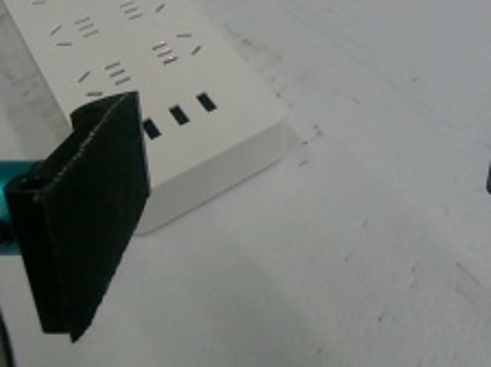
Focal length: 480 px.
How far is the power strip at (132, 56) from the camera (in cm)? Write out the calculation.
Actual size ≈ 8.5 cm
Opposite edges: (58, 104), (199, 15)
Size in pixels = √((199 − 58)² + (104 − 15)²) = 167 px
Distance from the camera = focal length × actual size / size in pixels = 480 × 8.5 / 167 = 24.4 cm
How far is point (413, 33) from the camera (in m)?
0.293
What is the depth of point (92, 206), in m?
0.085
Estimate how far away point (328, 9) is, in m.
0.307
